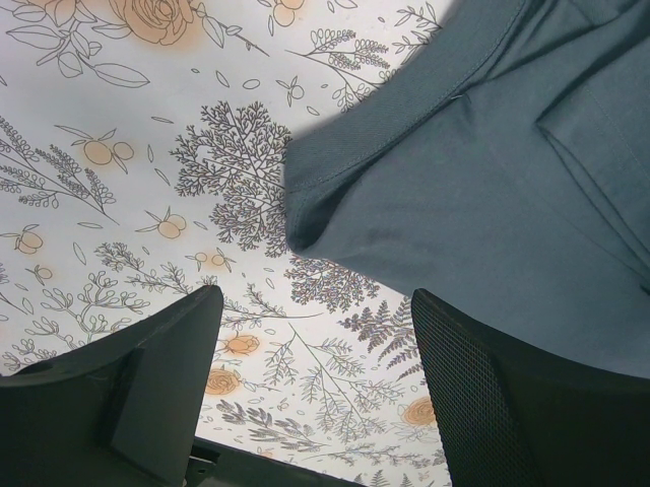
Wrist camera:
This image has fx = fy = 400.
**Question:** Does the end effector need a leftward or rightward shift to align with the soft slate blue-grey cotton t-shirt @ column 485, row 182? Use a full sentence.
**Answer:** With the gripper as reference, the soft slate blue-grey cotton t-shirt @ column 485, row 182 sits to the right.

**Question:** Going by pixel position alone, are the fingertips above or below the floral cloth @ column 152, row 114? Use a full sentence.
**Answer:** The fingertips appear below the floral cloth @ column 152, row 114 in the image.

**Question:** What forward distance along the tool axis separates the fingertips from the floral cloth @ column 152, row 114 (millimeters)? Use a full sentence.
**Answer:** Along the tool axis, the floral cloth @ column 152, row 114 sits beyond the tool tip by 71 mm.

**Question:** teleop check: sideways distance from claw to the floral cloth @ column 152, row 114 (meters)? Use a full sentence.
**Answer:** The left/right gap between the gripper fingers and the floral cloth @ column 152, row 114 measures 0.070 m to the left.

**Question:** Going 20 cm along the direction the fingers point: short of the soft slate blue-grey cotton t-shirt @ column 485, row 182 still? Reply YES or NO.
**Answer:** NO

